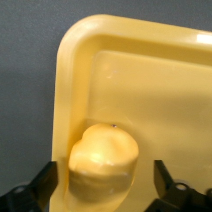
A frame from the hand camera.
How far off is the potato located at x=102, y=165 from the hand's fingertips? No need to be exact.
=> 3 cm.
